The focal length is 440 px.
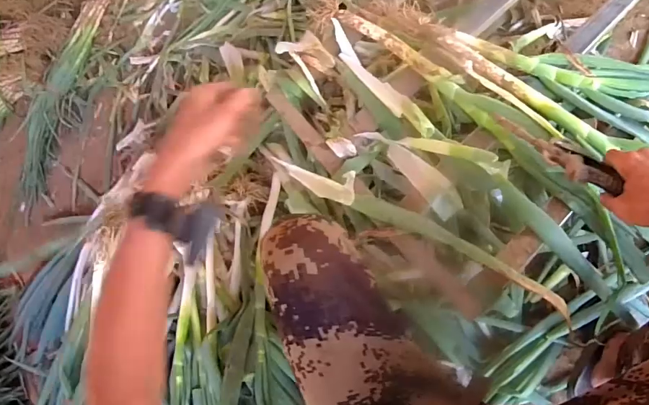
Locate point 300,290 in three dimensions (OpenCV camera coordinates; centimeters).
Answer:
(-2.9, 9.9, 49.7)

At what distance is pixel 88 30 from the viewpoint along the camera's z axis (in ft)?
5.378

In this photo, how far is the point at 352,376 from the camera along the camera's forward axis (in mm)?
498

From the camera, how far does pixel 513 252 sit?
59.5cm

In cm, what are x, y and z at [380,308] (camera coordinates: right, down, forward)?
(6.4, 12.9, 52.8)

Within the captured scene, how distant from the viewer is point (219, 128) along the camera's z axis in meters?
0.441

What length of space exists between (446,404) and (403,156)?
15.10 inches

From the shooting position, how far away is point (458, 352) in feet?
2.714

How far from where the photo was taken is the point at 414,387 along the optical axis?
53.4 cm

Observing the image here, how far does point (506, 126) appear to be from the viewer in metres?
0.590

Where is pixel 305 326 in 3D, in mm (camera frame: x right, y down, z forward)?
(-26, 140, 492)

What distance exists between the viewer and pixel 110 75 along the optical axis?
152.8cm

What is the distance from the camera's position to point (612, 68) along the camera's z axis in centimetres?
56.4
